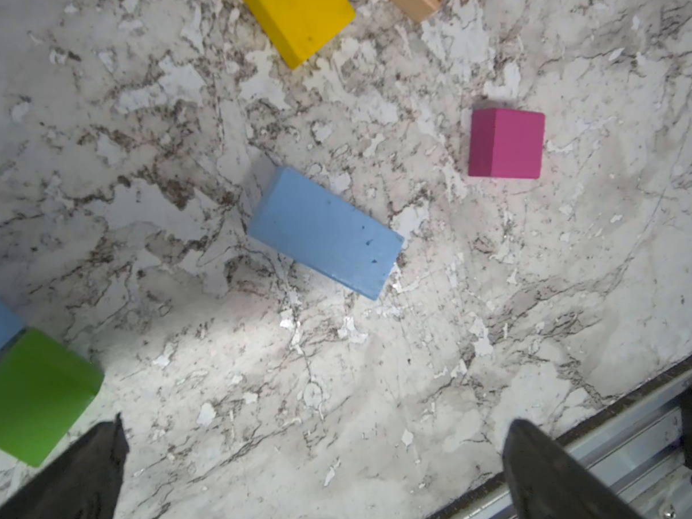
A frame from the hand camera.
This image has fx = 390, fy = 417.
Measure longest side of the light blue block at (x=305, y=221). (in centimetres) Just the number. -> 6.2
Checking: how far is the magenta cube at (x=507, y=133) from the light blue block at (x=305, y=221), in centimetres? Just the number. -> 10.4
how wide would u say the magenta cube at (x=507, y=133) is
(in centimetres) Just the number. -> 3.4
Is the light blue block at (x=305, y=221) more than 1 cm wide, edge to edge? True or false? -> True.
